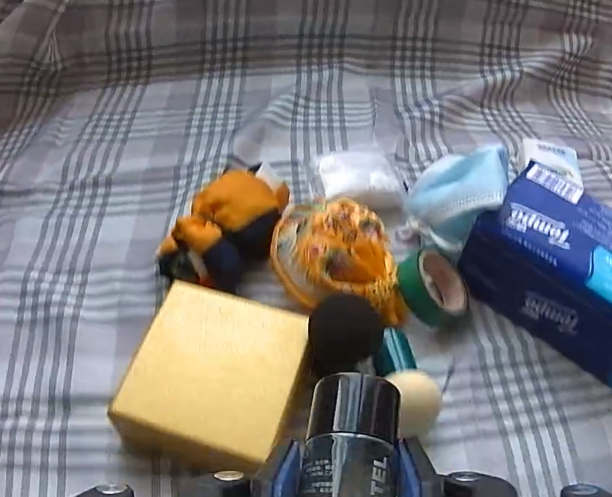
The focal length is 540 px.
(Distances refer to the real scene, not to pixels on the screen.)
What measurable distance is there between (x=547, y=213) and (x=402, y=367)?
0.459 feet

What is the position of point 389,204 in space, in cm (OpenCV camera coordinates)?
(5.9, -3.2, 37.8)

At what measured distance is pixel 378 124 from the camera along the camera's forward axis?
460mm

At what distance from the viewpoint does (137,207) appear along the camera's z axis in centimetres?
38.9

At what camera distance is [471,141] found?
467 millimetres

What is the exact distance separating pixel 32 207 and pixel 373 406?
0.350 meters

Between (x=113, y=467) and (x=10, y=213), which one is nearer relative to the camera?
(x=113, y=467)

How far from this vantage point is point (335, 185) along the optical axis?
0.374 metres

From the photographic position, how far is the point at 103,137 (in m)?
0.448

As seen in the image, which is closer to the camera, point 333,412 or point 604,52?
point 333,412

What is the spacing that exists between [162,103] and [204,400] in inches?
12.92

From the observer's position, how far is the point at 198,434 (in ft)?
0.782

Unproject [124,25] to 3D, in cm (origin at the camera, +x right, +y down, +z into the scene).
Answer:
(-18.2, -22.7, 48.5)

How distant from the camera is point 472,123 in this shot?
0.492 m

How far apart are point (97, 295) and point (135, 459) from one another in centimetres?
11.8

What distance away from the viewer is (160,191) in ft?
1.313

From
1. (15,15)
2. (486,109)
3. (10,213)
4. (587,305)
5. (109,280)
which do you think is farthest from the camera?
(486,109)

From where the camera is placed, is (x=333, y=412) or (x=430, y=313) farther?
(x=430, y=313)

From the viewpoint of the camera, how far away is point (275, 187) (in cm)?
35.7

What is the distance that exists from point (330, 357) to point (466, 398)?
0.301 feet

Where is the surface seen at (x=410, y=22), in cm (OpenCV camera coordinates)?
(10.3, -24.0, 52.3)

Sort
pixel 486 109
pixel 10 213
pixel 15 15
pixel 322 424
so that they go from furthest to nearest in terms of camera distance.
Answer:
pixel 486 109 → pixel 15 15 → pixel 10 213 → pixel 322 424

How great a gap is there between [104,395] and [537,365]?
0.264 metres
